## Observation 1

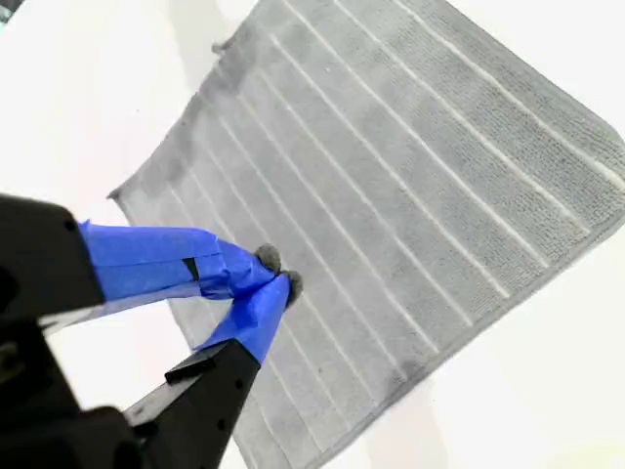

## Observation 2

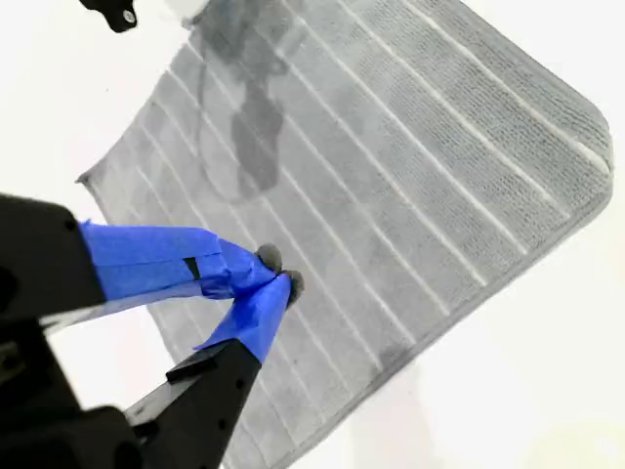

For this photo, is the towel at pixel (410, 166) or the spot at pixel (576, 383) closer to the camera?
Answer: the spot at pixel (576, 383)
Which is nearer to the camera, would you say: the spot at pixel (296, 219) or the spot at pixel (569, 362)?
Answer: the spot at pixel (569, 362)
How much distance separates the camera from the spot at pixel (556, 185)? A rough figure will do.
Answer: roughly 0.20 m
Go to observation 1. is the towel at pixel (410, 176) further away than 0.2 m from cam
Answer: yes
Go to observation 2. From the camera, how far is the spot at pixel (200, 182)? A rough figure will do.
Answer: roughly 0.30 m
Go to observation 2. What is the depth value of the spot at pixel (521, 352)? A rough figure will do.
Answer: roughly 0.21 m
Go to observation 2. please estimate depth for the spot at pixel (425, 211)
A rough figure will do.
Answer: roughly 0.23 m
